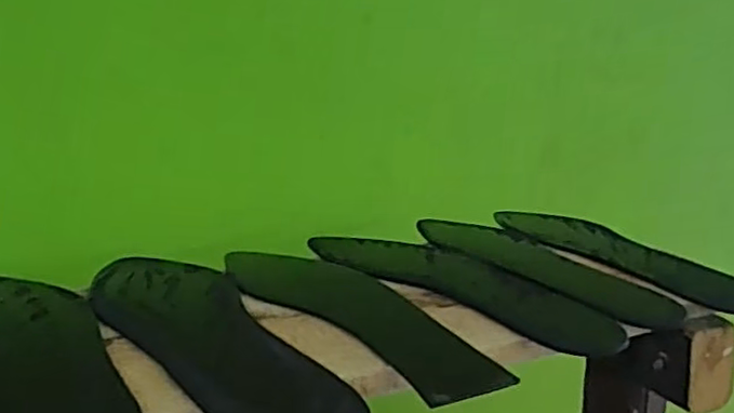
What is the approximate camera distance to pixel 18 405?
0.274 m

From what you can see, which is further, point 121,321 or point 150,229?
point 150,229

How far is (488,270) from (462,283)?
3.3 centimetres

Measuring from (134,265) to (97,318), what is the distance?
0.311 ft

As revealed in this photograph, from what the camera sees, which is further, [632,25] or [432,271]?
[632,25]

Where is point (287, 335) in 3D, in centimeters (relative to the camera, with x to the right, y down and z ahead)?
(-4.0, 6.4, 34.9)

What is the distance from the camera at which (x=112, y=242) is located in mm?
573

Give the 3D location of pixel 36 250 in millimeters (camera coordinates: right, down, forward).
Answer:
(-256, 34, 543)

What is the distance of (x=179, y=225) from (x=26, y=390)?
13.05 inches

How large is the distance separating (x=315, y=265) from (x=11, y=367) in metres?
0.191

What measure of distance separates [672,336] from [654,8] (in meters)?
0.467

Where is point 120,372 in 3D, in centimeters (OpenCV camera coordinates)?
(-10.6, 7.2, 30.3)

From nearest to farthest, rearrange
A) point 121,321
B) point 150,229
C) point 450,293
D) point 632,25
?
point 121,321 → point 450,293 → point 150,229 → point 632,25

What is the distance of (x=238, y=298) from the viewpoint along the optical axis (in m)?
0.388

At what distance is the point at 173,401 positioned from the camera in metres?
0.285

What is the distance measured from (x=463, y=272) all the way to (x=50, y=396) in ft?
0.809

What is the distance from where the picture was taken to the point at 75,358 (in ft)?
1.032

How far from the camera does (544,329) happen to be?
0.369m

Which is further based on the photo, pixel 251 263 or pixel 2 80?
pixel 2 80

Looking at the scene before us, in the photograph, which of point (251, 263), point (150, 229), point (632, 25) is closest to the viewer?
point (251, 263)

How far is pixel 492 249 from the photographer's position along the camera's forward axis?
51.5cm

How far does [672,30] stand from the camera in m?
0.767

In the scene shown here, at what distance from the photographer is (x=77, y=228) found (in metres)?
0.560
